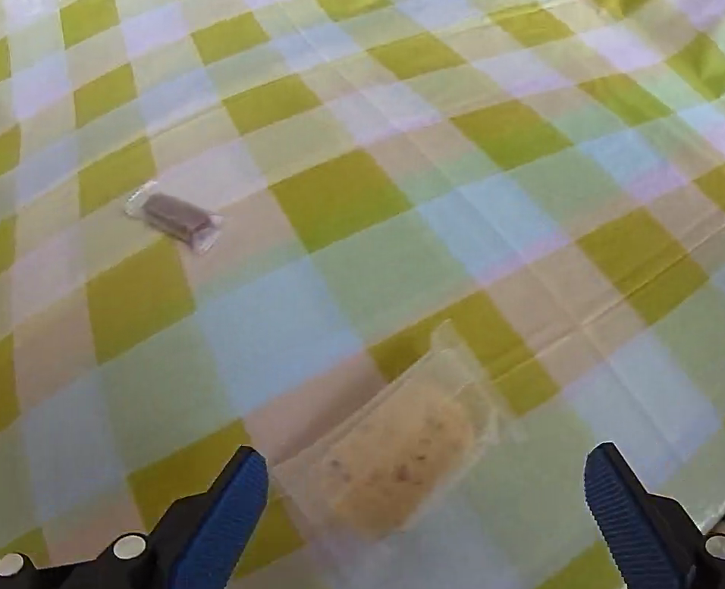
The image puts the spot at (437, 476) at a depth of 142 mm.
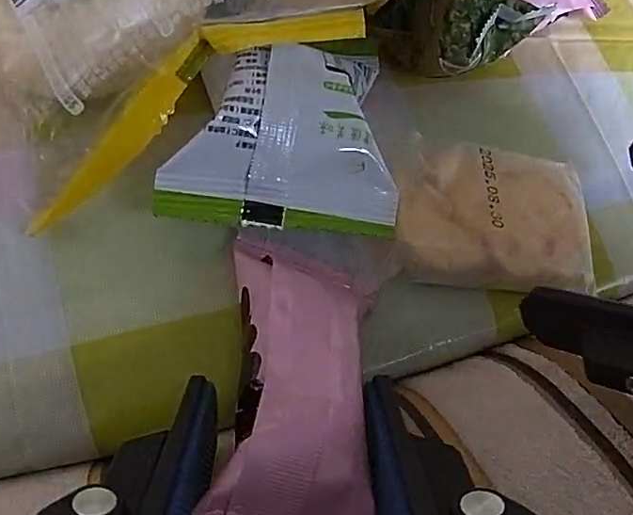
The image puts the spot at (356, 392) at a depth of 111 mm.
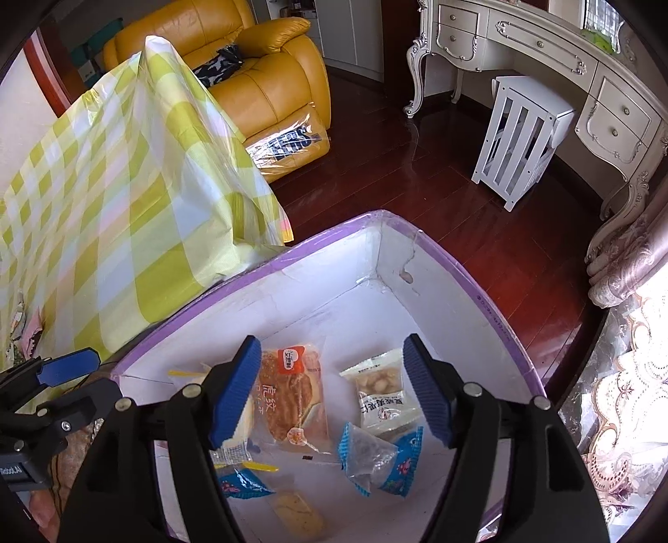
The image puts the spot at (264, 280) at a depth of 198 mm.
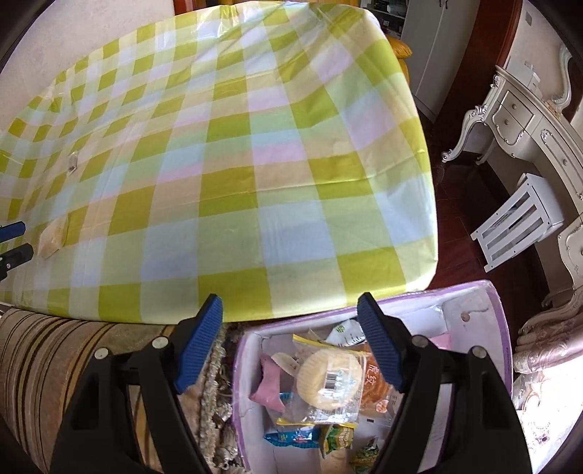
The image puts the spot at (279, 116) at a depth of 261 mm.
